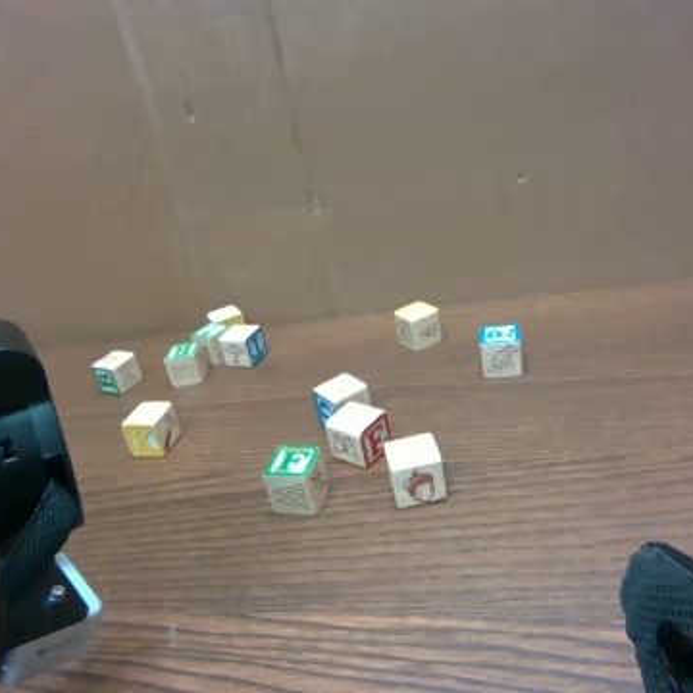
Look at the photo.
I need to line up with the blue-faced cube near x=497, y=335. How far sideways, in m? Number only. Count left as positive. -0.128
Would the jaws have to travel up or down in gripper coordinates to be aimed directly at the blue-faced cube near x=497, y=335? down
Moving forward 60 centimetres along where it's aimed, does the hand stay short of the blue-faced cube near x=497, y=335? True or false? False.
